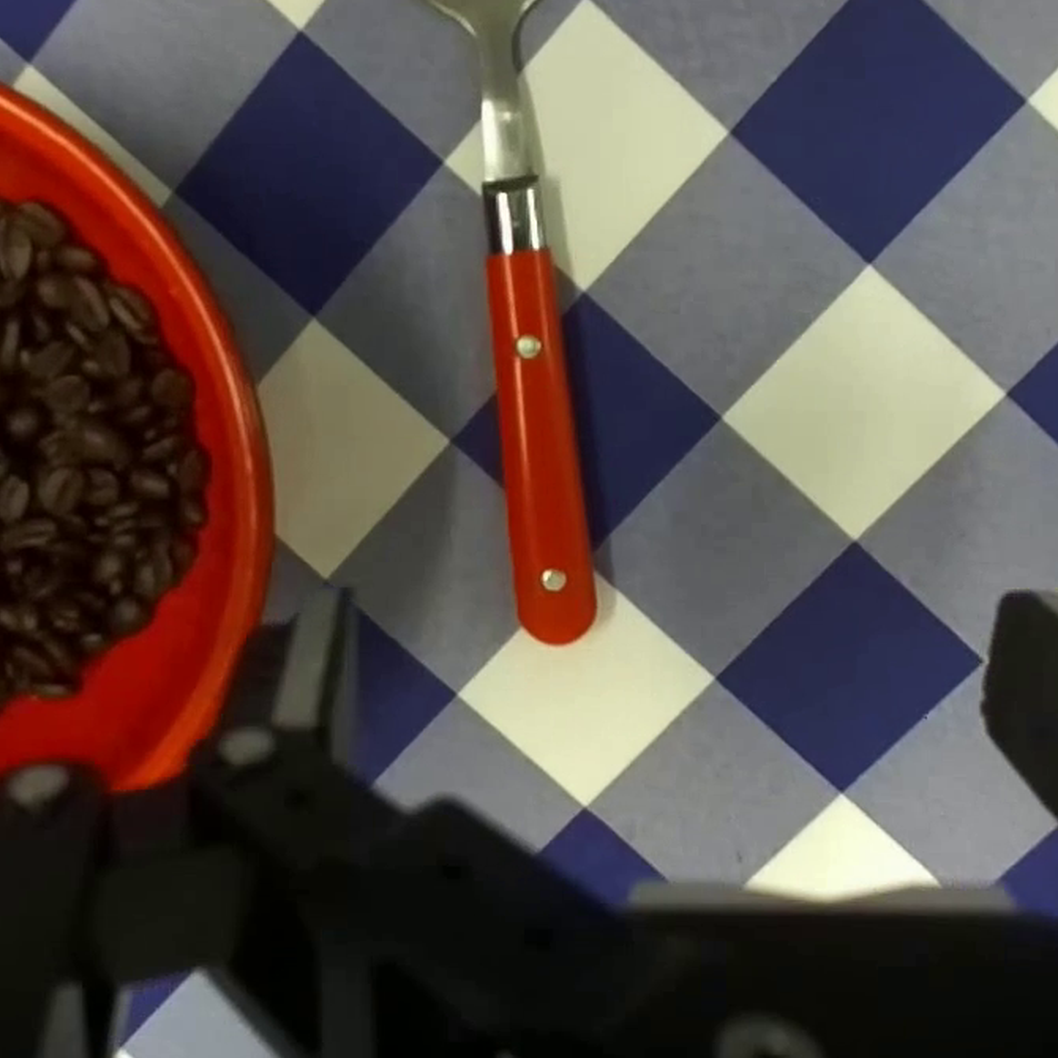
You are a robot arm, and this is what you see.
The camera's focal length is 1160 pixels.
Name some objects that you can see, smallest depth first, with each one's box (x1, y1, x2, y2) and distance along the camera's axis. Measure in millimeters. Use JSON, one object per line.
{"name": "coffee bean", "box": [150, 368, 194, 411], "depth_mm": 238}
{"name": "coffee bean", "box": [106, 284, 156, 343], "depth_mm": 239}
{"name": "coffee bean", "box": [65, 276, 114, 335], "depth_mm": 240}
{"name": "coffee bean", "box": [36, 466, 84, 516], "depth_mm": 245}
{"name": "coffee bean", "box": [109, 595, 152, 638], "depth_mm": 252}

